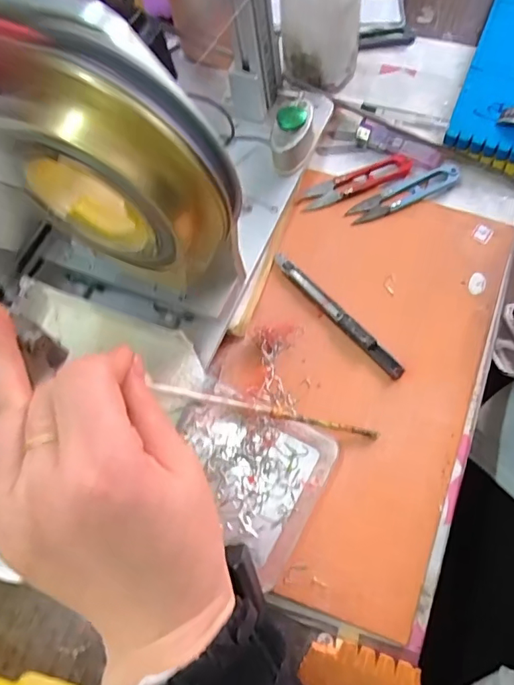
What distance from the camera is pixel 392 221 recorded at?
40.0cm

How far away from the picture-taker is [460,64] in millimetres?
462

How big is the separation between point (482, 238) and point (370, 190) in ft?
0.335

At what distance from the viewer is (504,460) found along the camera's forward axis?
396mm

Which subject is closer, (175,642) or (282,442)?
(175,642)

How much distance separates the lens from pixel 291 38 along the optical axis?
0.435 meters

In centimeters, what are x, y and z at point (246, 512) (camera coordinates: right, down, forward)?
(-0.3, 11.1, 31.6)

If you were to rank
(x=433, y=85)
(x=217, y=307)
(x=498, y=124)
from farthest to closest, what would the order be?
1. (x=433, y=85)
2. (x=498, y=124)
3. (x=217, y=307)

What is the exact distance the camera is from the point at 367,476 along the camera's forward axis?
1.037 feet

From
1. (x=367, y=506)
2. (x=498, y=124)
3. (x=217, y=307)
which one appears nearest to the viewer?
(x=367, y=506)

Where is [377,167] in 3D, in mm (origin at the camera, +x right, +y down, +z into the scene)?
(109, -149, 417)

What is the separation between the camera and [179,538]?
0.199m

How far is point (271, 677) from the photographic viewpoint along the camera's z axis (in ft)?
0.690

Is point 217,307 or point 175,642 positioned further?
point 217,307

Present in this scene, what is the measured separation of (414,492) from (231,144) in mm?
305

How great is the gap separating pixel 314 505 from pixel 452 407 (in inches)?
4.61

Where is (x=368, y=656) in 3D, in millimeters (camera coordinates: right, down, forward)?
(67, 182, 267)

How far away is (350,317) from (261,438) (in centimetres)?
11.0

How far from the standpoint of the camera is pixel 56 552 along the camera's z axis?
0.624 feet

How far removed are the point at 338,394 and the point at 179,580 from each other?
181 millimetres

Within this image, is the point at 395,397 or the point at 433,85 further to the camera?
the point at 433,85

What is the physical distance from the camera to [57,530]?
186mm

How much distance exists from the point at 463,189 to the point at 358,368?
188mm
